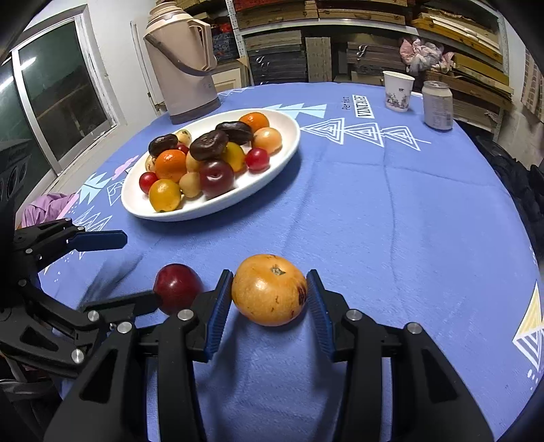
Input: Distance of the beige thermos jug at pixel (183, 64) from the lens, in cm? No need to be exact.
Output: approx. 36cm
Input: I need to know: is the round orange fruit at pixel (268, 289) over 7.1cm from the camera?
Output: yes
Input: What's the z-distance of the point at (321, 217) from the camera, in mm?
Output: approx. 186mm
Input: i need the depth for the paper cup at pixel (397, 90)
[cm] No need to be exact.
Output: approx. 30cm
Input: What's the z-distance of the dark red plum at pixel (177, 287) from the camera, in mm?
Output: approx. 131mm
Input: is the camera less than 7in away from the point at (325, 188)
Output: no
